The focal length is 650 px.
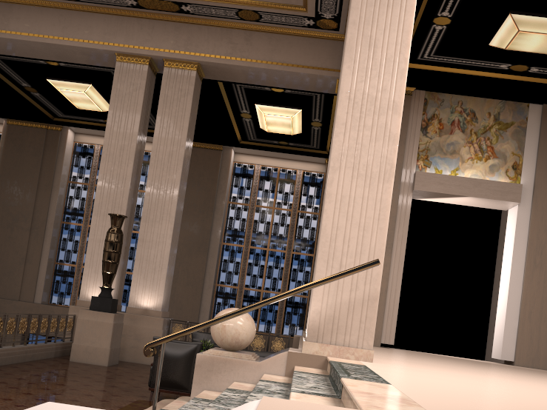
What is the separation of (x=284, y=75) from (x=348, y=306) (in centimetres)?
826

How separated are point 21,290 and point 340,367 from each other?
56.8 feet

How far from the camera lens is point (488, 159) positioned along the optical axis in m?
13.6

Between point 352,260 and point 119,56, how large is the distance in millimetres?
9217

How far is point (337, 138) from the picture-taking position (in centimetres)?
707

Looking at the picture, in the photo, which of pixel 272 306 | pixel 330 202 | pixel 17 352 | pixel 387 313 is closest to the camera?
pixel 330 202

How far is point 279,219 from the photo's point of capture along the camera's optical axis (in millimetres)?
20916

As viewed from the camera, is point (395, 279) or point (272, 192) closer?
point (395, 279)

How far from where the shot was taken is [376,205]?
6923mm

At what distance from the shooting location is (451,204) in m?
20.8

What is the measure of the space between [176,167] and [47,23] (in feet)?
13.6

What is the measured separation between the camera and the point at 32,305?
1979 centimetres

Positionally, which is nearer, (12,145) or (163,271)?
(163,271)

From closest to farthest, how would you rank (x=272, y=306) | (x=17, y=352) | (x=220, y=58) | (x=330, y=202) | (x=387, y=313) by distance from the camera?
(x=330, y=202) → (x=17, y=352) → (x=387, y=313) → (x=220, y=58) → (x=272, y=306)

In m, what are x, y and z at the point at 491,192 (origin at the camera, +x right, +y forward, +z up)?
(4.42, 13.28, 0.26)

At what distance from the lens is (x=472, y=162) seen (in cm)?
1356

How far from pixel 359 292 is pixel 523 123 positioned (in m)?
8.49

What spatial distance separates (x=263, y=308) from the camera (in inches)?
805

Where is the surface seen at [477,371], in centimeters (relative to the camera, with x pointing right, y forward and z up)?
(249, 781, -204)

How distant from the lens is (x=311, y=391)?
4.38 metres

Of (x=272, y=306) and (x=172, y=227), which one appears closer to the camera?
(x=172, y=227)

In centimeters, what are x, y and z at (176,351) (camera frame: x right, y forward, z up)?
(-125, 824, -188)

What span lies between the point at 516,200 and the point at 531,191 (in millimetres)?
437
